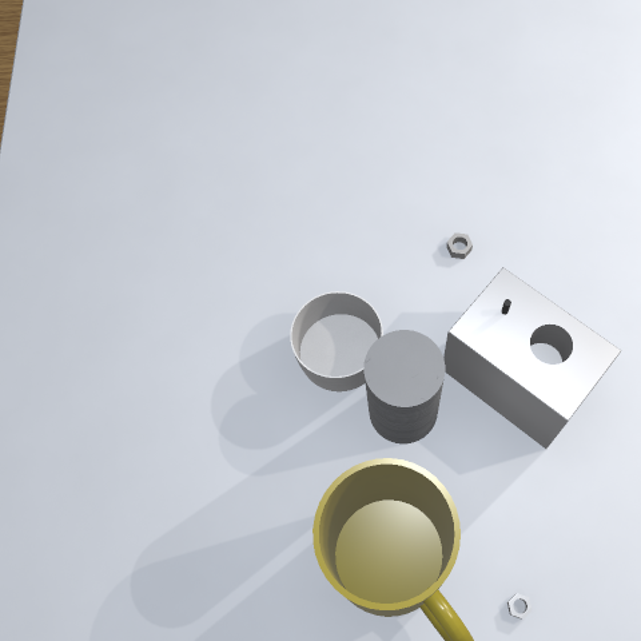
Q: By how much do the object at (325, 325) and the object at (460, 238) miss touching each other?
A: 7.8 cm.
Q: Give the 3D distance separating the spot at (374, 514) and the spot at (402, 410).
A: 9.1 cm.
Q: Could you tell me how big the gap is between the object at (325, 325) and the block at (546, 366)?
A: 4.0 cm.
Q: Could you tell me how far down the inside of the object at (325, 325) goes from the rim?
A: 3.3 cm.
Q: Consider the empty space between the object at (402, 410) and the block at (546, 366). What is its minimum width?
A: 1.6 cm.
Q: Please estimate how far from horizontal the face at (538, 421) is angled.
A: 90 deg.
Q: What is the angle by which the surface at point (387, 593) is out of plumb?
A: 90 deg.
